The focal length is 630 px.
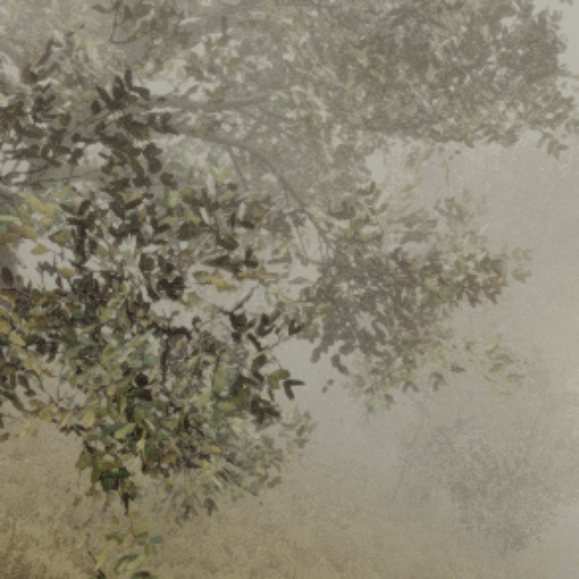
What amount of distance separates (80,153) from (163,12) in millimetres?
1931

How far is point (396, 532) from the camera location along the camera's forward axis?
18398 mm

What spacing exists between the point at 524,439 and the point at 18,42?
19.5 metres

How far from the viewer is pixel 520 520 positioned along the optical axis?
66.3ft

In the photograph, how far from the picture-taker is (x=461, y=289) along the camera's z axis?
23.5 ft

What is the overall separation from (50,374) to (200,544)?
262 inches

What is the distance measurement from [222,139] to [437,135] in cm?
339

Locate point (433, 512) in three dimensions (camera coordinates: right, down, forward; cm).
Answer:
(580, 877, 2430)

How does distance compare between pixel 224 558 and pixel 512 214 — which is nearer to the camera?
pixel 224 558

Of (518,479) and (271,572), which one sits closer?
(271,572)

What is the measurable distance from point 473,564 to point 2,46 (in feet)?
55.2

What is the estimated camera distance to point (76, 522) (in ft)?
36.0

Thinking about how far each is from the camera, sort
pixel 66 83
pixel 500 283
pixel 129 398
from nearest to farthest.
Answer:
pixel 129 398, pixel 66 83, pixel 500 283

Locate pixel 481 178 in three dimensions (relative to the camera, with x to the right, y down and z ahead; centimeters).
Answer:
(818, -465, 2571)

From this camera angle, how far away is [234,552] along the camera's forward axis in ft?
39.2

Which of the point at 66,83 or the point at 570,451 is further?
the point at 570,451

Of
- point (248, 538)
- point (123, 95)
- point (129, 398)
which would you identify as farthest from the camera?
point (248, 538)

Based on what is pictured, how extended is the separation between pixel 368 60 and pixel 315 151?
3.34 m

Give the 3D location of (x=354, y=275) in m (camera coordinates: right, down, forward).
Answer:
(1.05, -0.21, 9.52)

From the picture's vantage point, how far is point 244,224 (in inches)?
213

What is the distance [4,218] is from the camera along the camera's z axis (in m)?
6.14

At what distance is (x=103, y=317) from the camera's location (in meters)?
5.84

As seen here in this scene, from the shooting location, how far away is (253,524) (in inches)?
543
